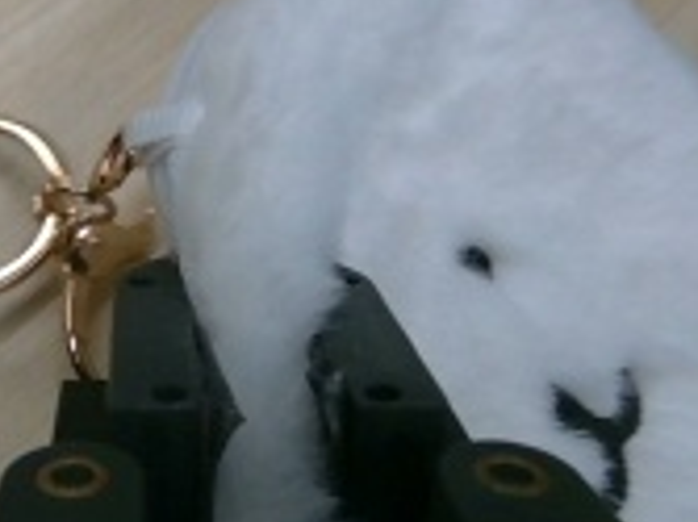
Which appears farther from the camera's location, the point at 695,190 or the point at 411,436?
the point at 695,190

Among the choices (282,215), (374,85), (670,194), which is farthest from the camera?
(670,194)

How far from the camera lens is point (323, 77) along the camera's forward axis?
0.426ft

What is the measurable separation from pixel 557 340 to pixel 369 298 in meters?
0.054

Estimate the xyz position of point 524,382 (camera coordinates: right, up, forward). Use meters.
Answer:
(0.025, -0.018, 0.142)

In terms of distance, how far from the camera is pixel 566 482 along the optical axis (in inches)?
2.98

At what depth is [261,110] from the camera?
122mm

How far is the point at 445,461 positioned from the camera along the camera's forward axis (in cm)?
7.6

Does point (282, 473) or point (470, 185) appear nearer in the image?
point (282, 473)

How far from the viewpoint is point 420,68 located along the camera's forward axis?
0.151 metres

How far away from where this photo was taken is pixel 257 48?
0.130 meters

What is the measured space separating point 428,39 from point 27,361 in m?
0.082

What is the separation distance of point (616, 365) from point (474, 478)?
85 millimetres

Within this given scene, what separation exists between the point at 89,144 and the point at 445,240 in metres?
0.057

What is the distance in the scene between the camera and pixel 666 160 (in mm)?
170

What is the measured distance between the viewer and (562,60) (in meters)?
0.166

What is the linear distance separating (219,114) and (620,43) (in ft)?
0.277

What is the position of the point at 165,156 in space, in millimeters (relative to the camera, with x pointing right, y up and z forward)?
(-25, 14, 123)

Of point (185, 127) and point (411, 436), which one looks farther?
point (185, 127)

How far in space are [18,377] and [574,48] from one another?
110 mm

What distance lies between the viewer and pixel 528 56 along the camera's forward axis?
163mm

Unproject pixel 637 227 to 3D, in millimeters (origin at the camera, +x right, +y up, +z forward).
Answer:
(47, 6, 164)

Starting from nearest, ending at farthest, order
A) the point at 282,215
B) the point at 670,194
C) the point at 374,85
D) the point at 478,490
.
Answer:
the point at 478,490
the point at 282,215
the point at 374,85
the point at 670,194
